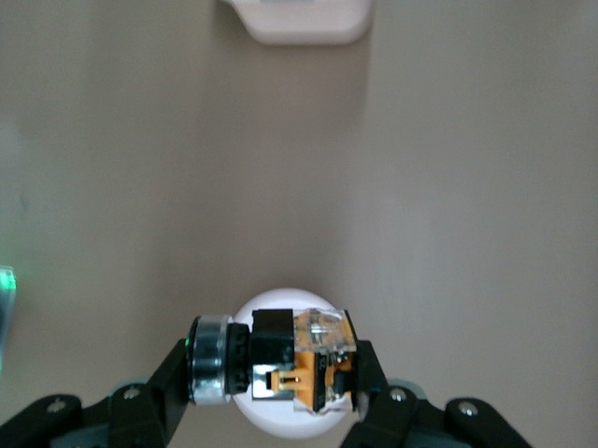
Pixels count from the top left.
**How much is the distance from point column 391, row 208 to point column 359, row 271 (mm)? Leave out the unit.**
99

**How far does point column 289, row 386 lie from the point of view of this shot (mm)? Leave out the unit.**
134

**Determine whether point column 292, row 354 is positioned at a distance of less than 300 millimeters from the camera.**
yep

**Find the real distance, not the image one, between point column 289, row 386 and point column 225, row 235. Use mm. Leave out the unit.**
429

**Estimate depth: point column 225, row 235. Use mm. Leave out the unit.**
547

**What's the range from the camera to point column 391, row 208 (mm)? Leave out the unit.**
513

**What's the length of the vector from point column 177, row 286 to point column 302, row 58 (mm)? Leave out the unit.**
402

